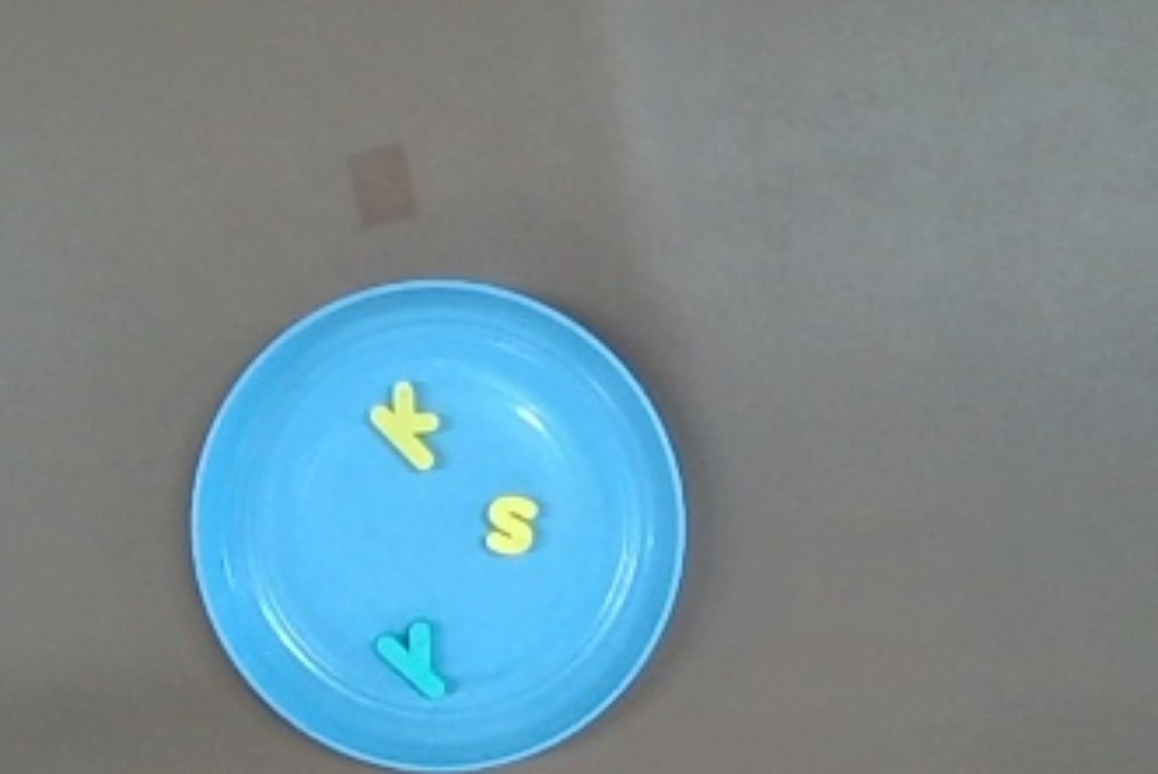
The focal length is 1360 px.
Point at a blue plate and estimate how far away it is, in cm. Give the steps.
Position in the image: (432, 621)
Edges: (194, 525), (683, 525)
Apparent size = 683 - 194 = 489 px
Physical size ≈ 19.6 cm
Distance from the camera = focal length · physical size / apparent size = 1360 · 19.6 / 489 = 54.5 cm
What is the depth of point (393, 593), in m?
0.564
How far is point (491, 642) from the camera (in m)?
0.566
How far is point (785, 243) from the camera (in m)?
0.548
